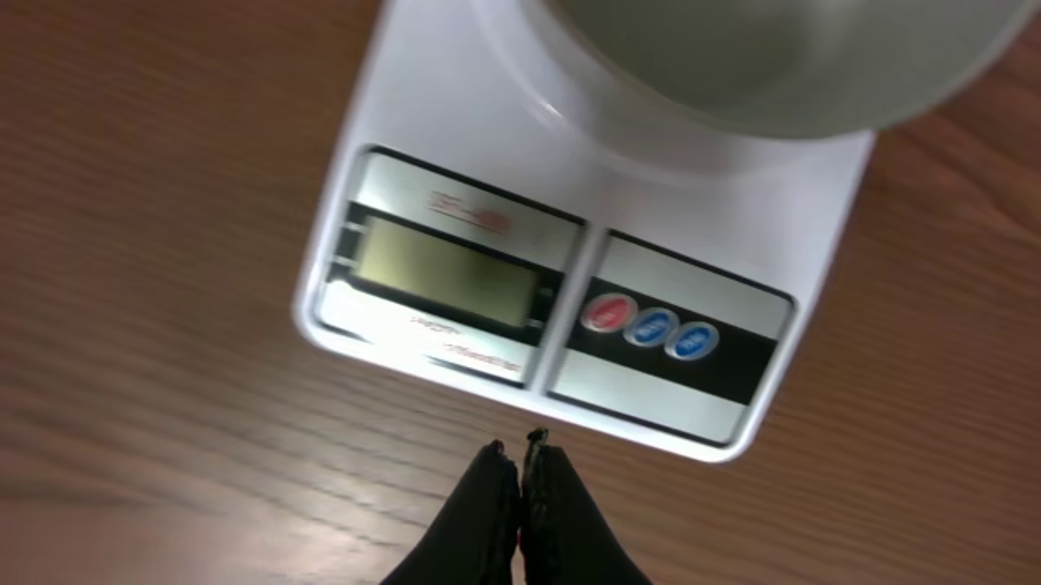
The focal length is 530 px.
Input: If the camera photo were rotated 360 degrees, which side of the red button seen at 609,314 would the display appear on: left or right?
Output: left
Input: Moving a pointer leftward across the image, is the display reached after the red button seen at 609,314?
Output: yes
